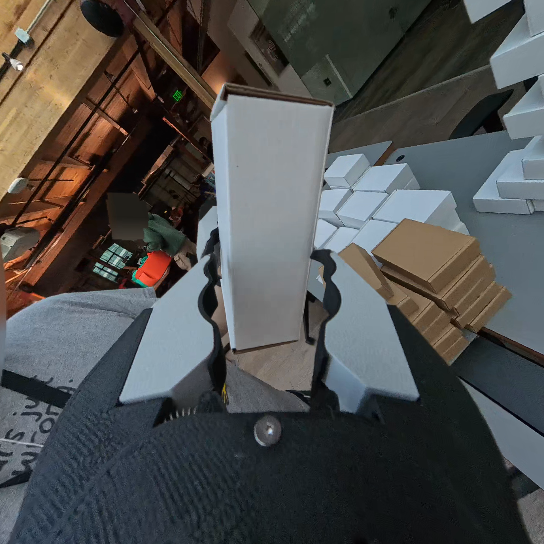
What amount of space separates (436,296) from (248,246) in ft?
1.376

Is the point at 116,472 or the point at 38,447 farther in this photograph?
the point at 38,447

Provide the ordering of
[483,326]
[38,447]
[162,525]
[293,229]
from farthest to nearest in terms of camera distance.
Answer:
1. [483,326]
2. [38,447]
3. [293,229]
4. [162,525]

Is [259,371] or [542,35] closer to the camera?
[542,35]

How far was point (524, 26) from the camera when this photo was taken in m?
0.328

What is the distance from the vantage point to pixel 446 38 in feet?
9.510

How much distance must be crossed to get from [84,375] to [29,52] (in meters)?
4.429

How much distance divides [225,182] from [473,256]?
0.460 m

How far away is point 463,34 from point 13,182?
586.7 centimetres

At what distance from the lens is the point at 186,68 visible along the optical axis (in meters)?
3.153

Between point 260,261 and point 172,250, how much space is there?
2.111m

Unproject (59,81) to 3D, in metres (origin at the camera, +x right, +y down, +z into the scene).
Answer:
(-2.622, -2.356, 2.822)

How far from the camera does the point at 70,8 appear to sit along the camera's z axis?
2646 mm

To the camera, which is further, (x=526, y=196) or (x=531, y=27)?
(x=526, y=196)

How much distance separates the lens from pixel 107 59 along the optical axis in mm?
2958

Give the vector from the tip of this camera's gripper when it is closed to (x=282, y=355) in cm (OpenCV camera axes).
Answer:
(9.2, 70.6, 174.2)

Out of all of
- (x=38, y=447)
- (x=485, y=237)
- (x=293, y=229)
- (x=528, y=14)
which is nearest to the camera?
(x=293, y=229)

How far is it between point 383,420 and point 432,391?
0.018 meters

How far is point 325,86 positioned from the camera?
4.269 meters

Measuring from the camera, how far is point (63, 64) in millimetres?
2783

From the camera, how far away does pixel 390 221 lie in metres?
0.605

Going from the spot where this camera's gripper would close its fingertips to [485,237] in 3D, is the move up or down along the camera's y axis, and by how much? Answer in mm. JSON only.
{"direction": "up", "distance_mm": 72}

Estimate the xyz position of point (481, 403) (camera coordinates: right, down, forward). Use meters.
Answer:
(0.382, 0.241, 0.416)

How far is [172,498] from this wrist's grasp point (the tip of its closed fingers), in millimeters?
125

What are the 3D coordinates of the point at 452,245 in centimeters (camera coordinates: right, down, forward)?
(31.4, -4.5, 39.6)

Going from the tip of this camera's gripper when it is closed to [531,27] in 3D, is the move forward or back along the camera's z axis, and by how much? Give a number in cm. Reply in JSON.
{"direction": "forward", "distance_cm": 14.5}

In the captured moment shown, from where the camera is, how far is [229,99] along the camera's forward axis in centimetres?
9.7
